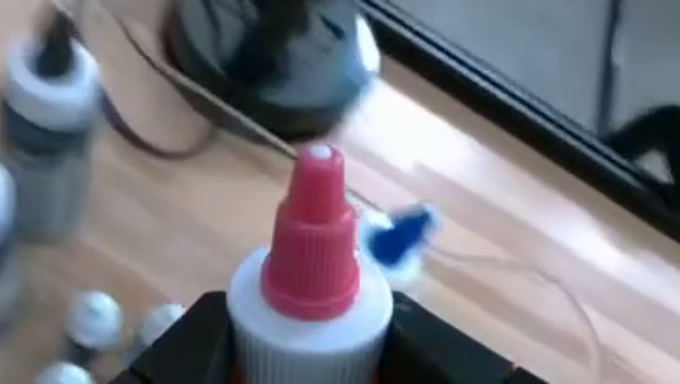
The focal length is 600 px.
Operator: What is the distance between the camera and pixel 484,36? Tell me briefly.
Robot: About 196.1cm from the camera.
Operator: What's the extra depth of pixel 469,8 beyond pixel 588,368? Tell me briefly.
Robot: Pixel 469,8 sits 163.6cm further back.
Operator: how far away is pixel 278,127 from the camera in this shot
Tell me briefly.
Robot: Approximately 33.0cm.
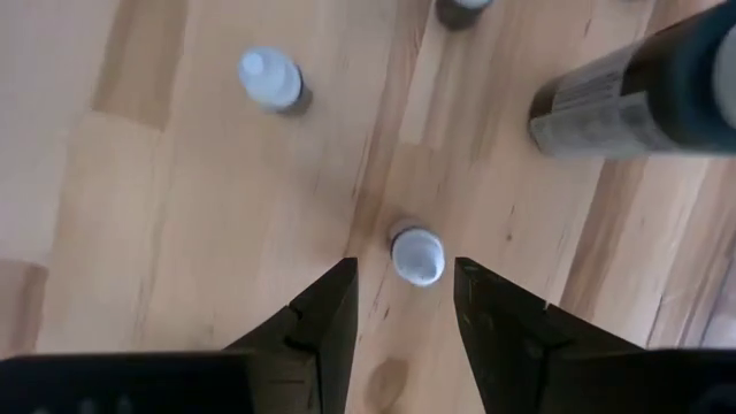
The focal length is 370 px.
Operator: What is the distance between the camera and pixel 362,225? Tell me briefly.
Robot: About 15.8cm from the camera.
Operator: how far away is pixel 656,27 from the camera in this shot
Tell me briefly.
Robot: Approximately 15.1cm.
